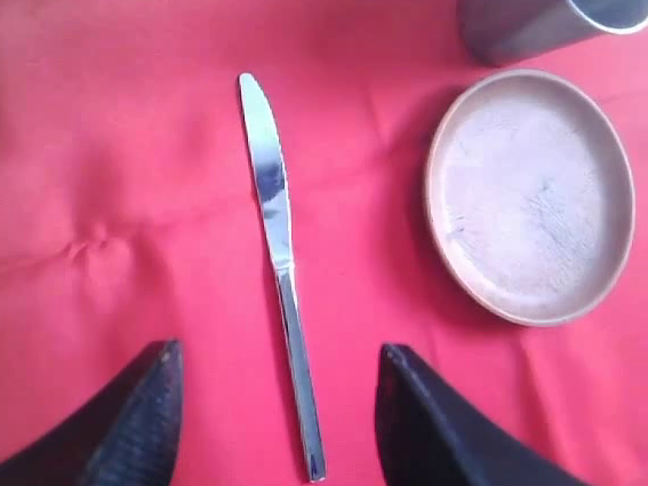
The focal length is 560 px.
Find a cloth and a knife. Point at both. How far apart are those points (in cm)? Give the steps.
Cloth: at (55, 156), depth ≈ 25.9 cm
Knife: at (280, 247), depth ≈ 29.0 cm
Difference across the image ≈ 11.2 cm
Depth difference = 29.0 - 25.9 = 3.1 cm
Distance = √(difference across the image² + depth difference²) = √(11.2² + 3.1²) = 11.6 cm
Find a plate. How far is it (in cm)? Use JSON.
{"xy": [528, 194], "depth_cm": 34.0}
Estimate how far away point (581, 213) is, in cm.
34.9
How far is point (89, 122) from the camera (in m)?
0.266
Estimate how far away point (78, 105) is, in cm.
26.5
